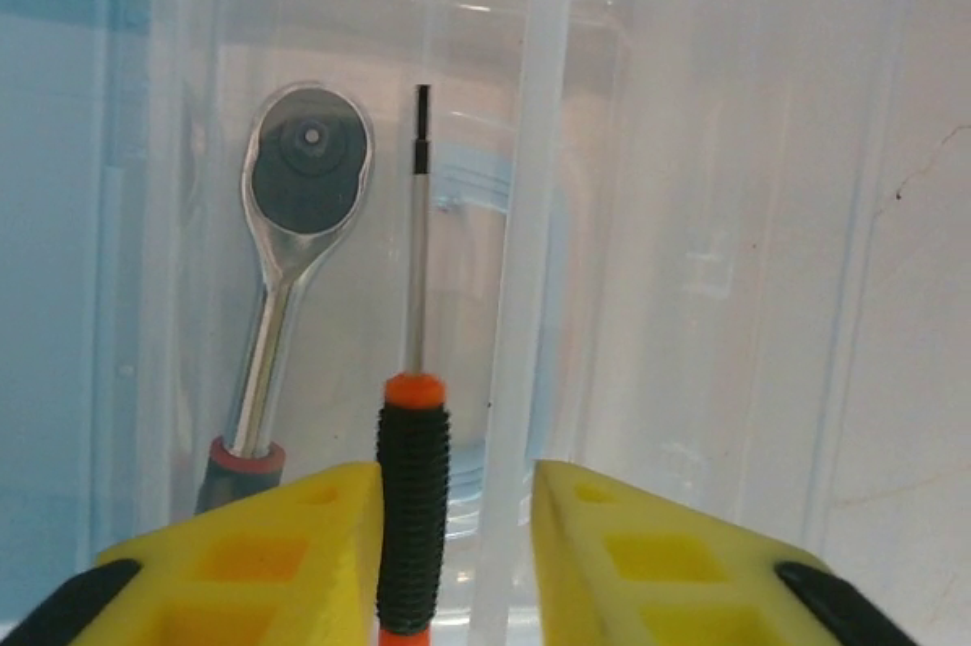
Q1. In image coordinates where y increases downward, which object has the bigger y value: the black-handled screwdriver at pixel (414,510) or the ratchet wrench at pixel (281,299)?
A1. the black-handled screwdriver

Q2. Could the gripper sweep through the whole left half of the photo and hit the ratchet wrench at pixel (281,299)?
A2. yes

